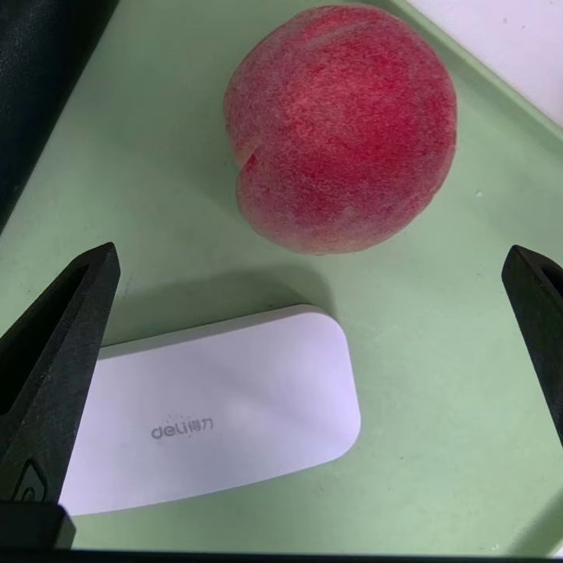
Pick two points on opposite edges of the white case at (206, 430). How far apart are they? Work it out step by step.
Physical size: about 6.1 cm
Edges: (184, 330), (219, 490)
Size in pixels = sqrt((219 - 184)^2 + (490 - 330)^2) = 164 px
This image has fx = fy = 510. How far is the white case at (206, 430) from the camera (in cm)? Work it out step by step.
Distance = focal length * physical size / size in pixels = 510 * 6.1 / 164 = 19.0 cm
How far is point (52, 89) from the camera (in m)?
0.158
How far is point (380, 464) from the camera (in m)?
0.223
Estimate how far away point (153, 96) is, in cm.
18.6
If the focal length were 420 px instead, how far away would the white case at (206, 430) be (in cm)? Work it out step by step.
Distance = focal length * physical size / size in pixels = 420 * 6.1 / 164 = 15.6 cm
